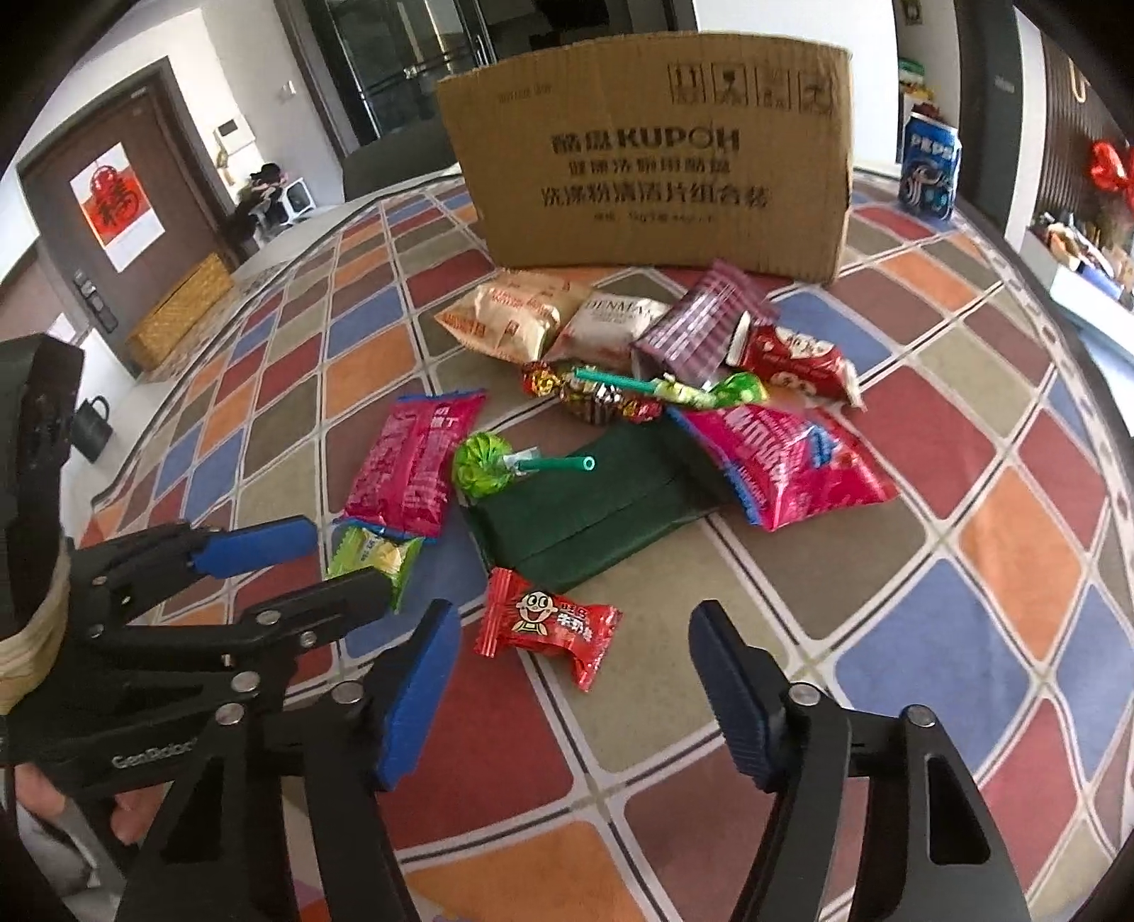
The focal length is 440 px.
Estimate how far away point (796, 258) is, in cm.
20.3
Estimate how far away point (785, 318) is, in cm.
20.1
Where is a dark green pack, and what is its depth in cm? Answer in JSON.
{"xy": [588, 511], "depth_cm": 14.7}
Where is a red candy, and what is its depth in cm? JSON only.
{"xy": [546, 627], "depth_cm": 11.8}
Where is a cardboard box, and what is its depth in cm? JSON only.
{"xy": [653, 155], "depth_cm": 17.9}
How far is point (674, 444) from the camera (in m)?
0.16
